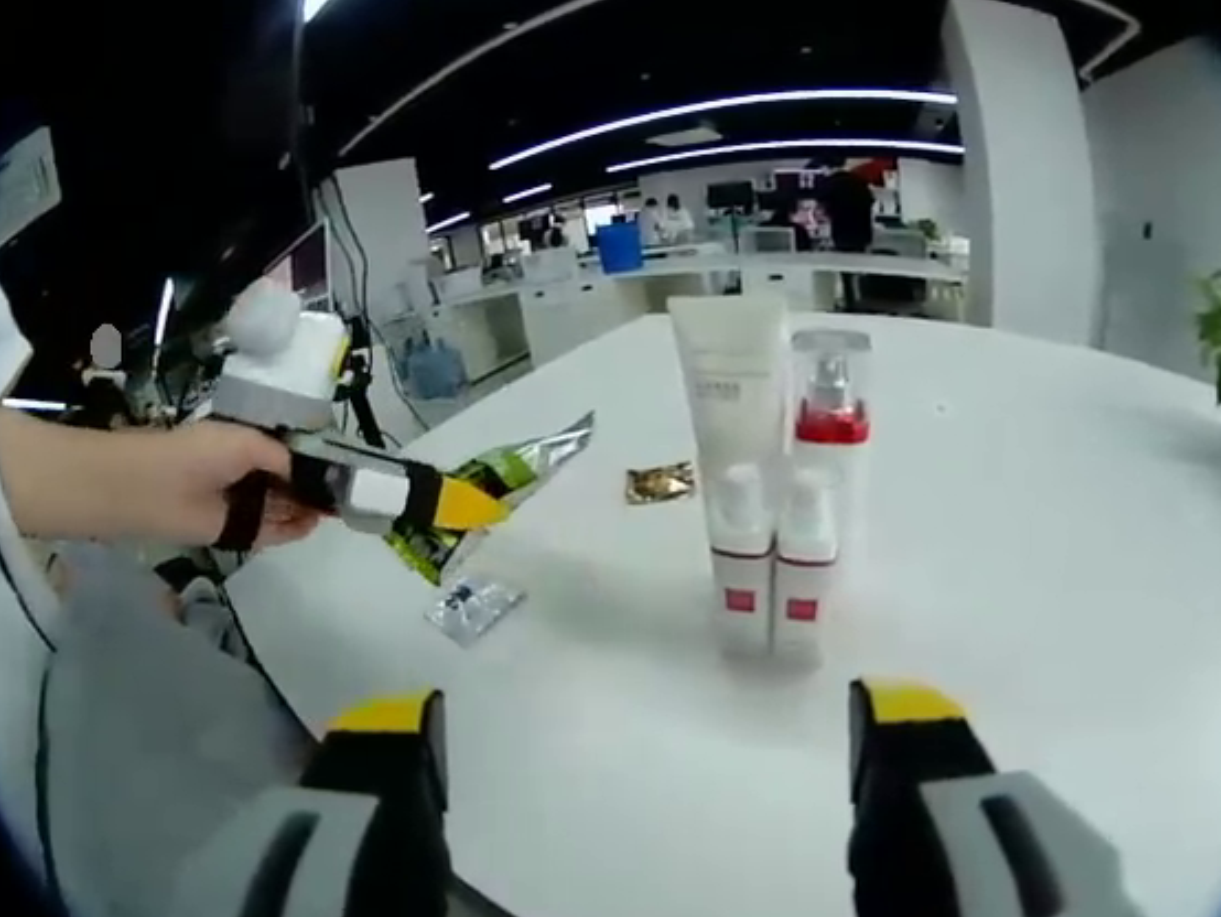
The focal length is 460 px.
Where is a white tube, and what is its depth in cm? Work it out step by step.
Location: (730, 338)
Edges: (688, 390), (786, 372)
Size in the image = √((786 − 688)² + (390 − 372)²) = 100 px
True size ≈ 5.0 cm
Distance = focal length × true size ÷ size in the image = 460 × 5.0 ÷ 100 = 23.0 cm
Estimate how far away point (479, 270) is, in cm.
337.2
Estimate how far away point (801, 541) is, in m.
0.193
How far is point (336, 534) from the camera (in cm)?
43.5
